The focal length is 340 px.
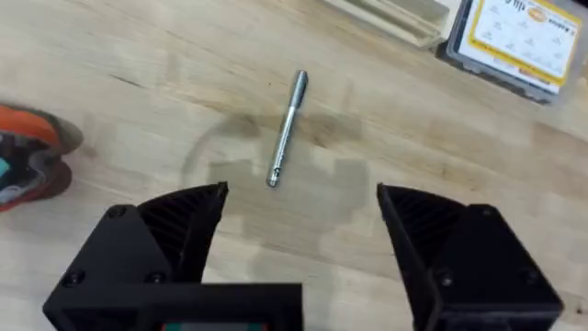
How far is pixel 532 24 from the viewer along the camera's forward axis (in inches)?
16.92

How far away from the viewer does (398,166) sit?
0.440 meters

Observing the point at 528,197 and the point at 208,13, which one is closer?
the point at 208,13

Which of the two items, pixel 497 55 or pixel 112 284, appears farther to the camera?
pixel 497 55

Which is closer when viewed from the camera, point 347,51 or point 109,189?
point 109,189

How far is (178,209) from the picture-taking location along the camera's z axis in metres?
0.153

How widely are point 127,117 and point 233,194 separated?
0.143 m

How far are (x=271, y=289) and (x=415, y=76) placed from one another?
402 millimetres

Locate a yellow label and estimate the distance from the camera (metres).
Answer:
(524, 37), 0.428 metres

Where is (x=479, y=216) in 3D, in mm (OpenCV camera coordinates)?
(72, 22, 134)

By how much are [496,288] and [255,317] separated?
0.074 metres

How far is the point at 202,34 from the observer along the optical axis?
0.377m

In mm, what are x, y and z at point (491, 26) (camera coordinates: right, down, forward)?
(240, -167, 417)

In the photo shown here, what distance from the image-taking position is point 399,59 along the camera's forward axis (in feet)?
1.417

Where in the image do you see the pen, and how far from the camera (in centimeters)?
[287, 128], 39.5 centimeters

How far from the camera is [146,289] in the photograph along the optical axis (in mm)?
103

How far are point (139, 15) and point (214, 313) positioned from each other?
362mm

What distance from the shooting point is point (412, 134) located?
17.39 inches

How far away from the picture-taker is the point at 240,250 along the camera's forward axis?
0.399 meters
